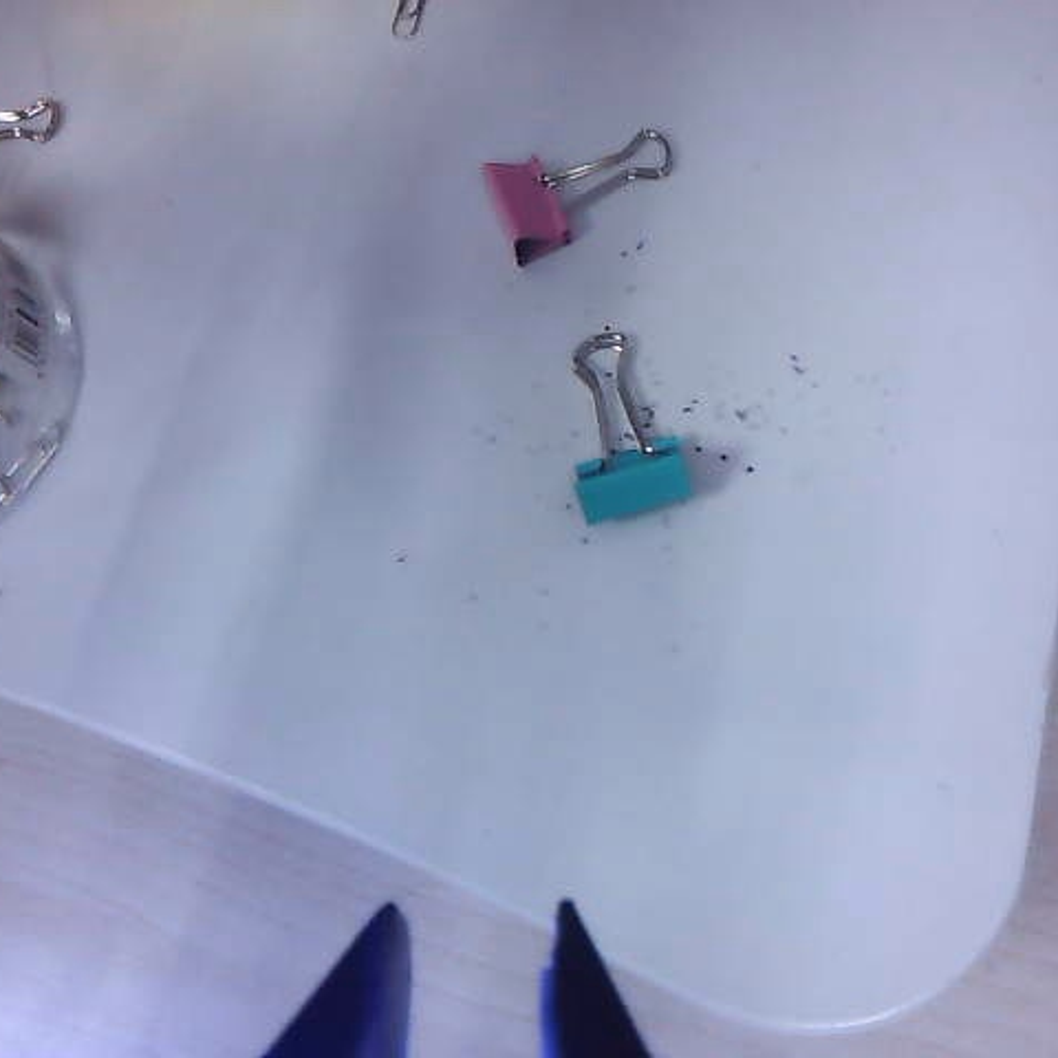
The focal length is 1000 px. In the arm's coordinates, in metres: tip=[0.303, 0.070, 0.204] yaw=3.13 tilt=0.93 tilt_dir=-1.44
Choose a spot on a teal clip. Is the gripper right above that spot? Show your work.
Teal clip: at (631, 477)
Going straight down, the gripper lands at: (657, 915)
Offset right in the picture ~ -0.002 m
Offset up in the picture ~ 0.092 m
Picture right, in the arm's axes = (cos(yaw), sin(yaw)) = (cos(3.13), sin(3.13)) = (-1.000, 0.012)
Picture up, in the arm's axes = (-sin(yaw), cos(yaw)) = (-0.012, -1.000)
Move = offset right * picture right + offset up * picture up = -0.002 * (-1.000, 0.012) + 0.092 * (-0.012, -1.000) = (0.001, -0.092) m
Target = tip + move = (0.303, 0.070) + (0.001, -0.092) = (0.304, -0.022) m
Length of the move = sqrt(0.001**2 + (-0.092)**2) = 0.092 m
Lined up (within 0.02 m)? 0.092 >= 0.02, so no
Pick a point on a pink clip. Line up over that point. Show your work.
Pink clip: at (525, 203)
Going straight down, the gripper lands at: (657, 915)
Offset right in the picture ~ -0.029 m
Offset up in the picture ~ 0.171 m
Picture right, in the arm's axes = (cos(yaw), sin(yaw)) = (cos(3.13), sin(3.13)) = (-1.000, 0.012)
Picture up, in the arm's axes = (-sin(yaw), cos(yaw)) = (-0.012, -1.000)
Move = offset right * picture right + offset up * picture up = -0.029 * (-1.000, 0.012) + 0.171 * (-0.012, -1.000) = (0.027, -0.171) m
Target = tip + move = (0.303, 0.070) + (0.027, -0.171) = (0.330, -0.101) m
Length of the move = sqrt(0.027**2 + (-0.171)**2) = 0.173 m
Already lined up (within 0.02 m)? 0.173 >= 0.02, so no
